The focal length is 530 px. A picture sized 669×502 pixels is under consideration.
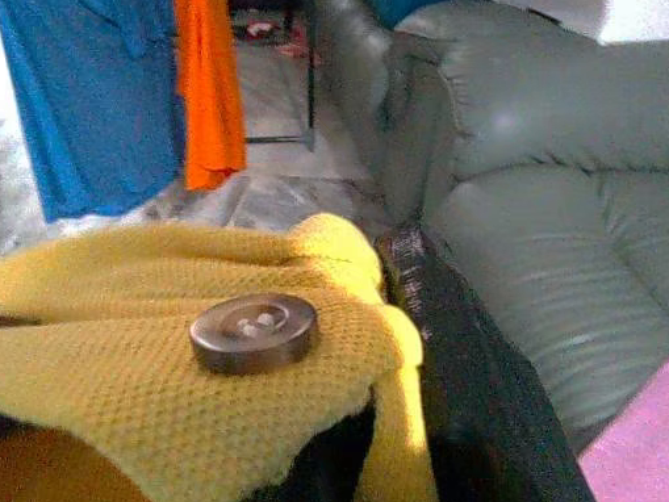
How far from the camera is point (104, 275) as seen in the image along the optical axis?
0.300ft

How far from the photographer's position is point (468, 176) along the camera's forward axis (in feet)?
2.62

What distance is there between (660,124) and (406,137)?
415mm

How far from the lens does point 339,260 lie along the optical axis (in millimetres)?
81

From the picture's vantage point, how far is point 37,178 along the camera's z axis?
0.88 m

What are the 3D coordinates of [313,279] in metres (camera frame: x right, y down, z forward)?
(-0.003, 0.004, 0.077)

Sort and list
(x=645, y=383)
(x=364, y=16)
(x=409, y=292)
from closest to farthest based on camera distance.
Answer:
(x=409, y=292)
(x=645, y=383)
(x=364, y=16)

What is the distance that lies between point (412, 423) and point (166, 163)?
3.749 feet

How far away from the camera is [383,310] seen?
0.217 feet

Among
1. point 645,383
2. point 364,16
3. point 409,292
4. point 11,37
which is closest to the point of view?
point 409,292

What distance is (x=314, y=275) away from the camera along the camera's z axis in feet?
0.26

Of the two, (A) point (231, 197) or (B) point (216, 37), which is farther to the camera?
(A) point (231, 197)

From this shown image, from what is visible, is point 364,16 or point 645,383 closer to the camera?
point 645,383

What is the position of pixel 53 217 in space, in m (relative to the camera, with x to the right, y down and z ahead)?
(-0.496, -0.059, 0.923)

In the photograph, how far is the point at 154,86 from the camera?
101.0cm

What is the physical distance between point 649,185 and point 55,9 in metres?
0.95

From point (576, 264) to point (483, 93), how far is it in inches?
10.81

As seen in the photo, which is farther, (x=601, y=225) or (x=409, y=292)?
(x=601, y=225)

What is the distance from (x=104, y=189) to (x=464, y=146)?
2.173 ft

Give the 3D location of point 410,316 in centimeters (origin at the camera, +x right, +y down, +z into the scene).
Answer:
(1.0, 0.8, 6.8)

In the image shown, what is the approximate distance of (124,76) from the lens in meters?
0.94

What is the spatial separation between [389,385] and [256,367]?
0.01 m

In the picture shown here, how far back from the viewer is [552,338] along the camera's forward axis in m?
0.62
